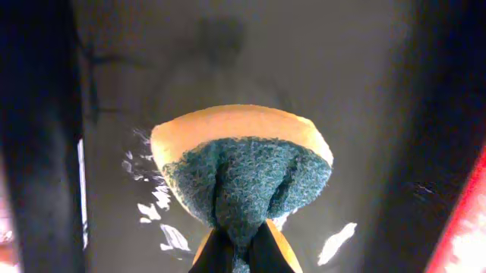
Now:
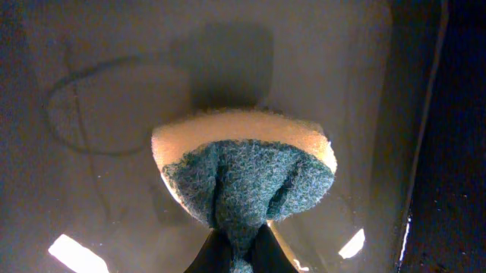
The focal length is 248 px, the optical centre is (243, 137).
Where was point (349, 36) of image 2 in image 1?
[398, 16]
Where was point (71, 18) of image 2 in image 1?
out of view
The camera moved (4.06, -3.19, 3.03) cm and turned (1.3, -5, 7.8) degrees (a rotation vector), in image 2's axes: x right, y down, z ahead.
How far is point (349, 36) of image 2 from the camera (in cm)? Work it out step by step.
Same point in image 1: (398, 16)
Lens distortion: small
Corrected for the turn = (398, 16) rotated by (-1.3, 5, -7.8) degrees = (409, -6)
Disparity in x = 409 - 349 = 60 px
Pixels from centre = 409 - 243 = 166 px
Depth = (focal length × move right - pixels from centre × move ahead) / disparity = (248 × 4.06 - 166 × 3.03) / 60 = (1006.88 - 502.98) / 60 = 503.9 / 60 = 8.4 cm
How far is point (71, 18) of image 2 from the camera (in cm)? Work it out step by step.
Same point in image 1: out of view, so can't triangulate
Estimated depth ≈ 7.5 cm
